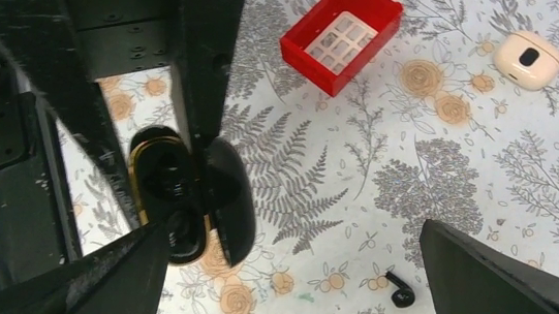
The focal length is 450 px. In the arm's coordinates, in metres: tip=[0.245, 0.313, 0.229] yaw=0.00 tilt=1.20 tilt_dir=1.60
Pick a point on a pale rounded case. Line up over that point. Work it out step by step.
Pale rounded case: at (527, 61)
Where the gripper would land: (316, 288)
Offset right in the picture ≈ 0.185 m
Offset up in the picture ≈ 0.186 m
Picture right, in the arm's axes = (cos(yaw), sin(yaw)) = (cos(0.00), sin(0.00)) = (1.000, 0.000)
Picture up, in the arm's axes = (-sin(yaw), cos(yaw)) = (0.000, 1.000)
Move = offset right × picture right + offset up × picture up = 0.185 × (1.000, 0.000) + 0.186 × (0.000, 1.000) = (0.185, 0.186) m
Goal = tip + move = (0.245, 0.313) + (0.185, 0.186) = (0.430, 0.499) m
Length of the move = √(0.185² + 0.186²) = 0.262 m
Already lined up (within 0.02 m)? 0.262 ≥ 0.02, so no
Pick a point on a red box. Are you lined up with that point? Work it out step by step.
Red box: at (342, 32)
Where the gripper would land: (316, 288)
Offset right in the picture ≈ 0.028 m
Offset up in the picture ≈ 0.237 m
Picture right, in the arm's axes = (cos(yaw), sin(yaw)) = (cos(0.00), sin(0.00)) = (1.000, 0.000)
Picture up, in the arm's axes = (-sin(yaw), cos(yaw)) = (0.000, 1.000)
Move = offset right × picture right + offset up × picture up = 0.028 × (1.000, 0.000) + 0.237 × (0.000, 1.000) = (0.028, 0.237) m
Goal = tip + move = (0.245, 0.313) + (0.028, 0.237) = (0.273, 0.550) m
Length of the move = √(0.028² + 0.237²) = 0.239 m
Lined up (within 0.02 m)? 0.239 ≥ 0.02, so no
